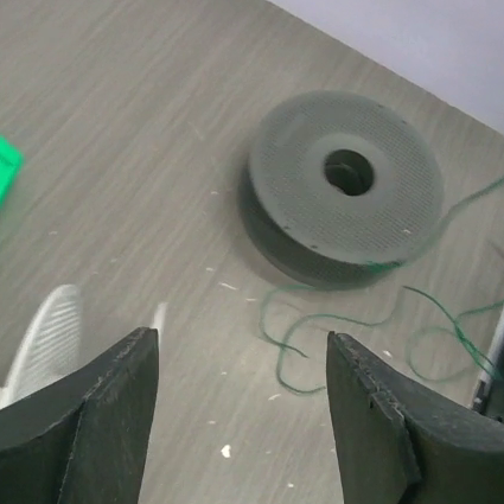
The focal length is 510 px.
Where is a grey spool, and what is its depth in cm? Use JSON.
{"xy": [372, 212], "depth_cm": 48.8}
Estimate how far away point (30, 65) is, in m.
0.56
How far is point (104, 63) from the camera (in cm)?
57.9
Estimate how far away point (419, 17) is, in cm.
62.2
